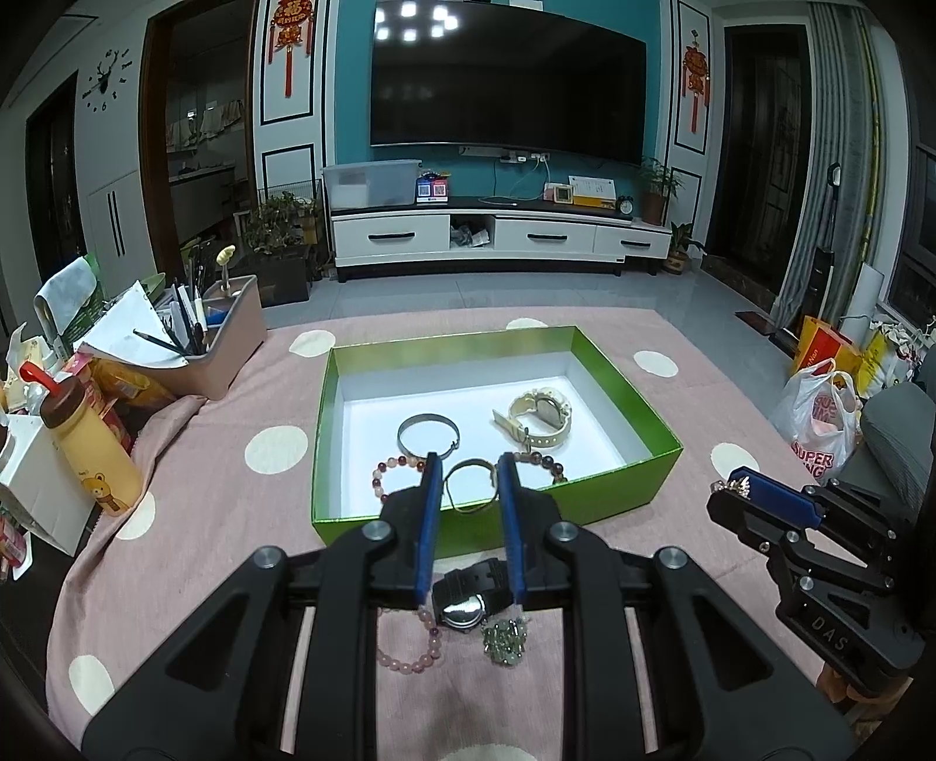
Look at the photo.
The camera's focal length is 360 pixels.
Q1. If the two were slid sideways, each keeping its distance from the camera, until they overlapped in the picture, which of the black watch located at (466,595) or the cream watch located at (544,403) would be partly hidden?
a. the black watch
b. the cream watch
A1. b. the cream watch

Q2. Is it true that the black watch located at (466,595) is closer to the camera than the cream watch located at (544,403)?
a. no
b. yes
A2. b. yes

